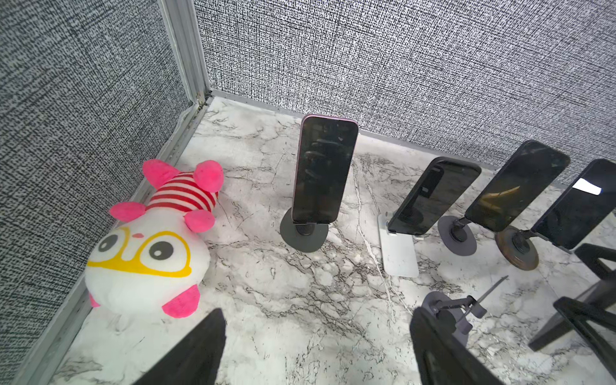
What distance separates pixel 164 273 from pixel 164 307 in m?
0.041

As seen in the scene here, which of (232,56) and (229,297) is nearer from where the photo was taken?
(229,297)

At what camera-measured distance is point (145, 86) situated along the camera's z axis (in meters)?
0.381

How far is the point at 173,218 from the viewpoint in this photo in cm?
26.7

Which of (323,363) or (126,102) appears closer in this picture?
(323,363)

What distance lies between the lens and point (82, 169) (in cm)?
29.8

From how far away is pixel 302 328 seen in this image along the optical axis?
30.6cm

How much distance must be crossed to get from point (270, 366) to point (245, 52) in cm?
54.2

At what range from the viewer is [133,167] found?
1.274 feet

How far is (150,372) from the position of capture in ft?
0.200

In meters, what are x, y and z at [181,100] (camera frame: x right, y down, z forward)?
(-0.312, -0.207, 0.493)

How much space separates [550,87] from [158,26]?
2.580 ft

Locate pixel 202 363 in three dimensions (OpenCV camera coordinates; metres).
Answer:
(-0.041, 0.056, 0.077)

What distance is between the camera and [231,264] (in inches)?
12.84

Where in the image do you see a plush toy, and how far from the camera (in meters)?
(149, 253), 0.235 meters

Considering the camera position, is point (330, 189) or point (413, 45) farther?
point (413, 45)

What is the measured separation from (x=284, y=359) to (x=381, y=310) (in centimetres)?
16.0

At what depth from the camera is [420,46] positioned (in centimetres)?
42.7

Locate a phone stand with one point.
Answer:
(446, 310)
